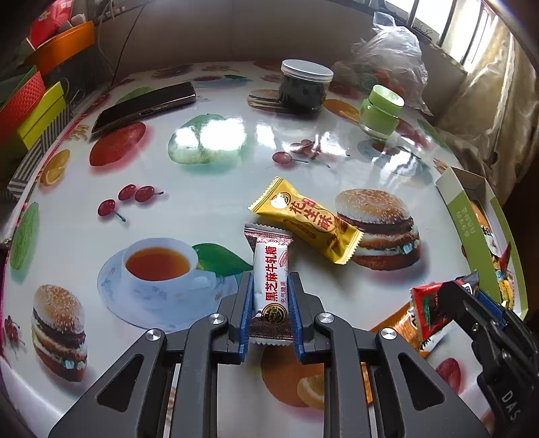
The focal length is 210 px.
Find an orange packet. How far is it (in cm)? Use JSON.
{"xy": [315, 224], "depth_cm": 13.7}
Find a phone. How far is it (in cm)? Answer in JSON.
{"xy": [124, 113], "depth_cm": 20.8}
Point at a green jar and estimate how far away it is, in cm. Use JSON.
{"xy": [380, 110], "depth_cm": 20.7}
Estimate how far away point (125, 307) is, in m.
0.111
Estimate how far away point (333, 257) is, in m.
0.133
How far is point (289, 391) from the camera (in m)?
0.099
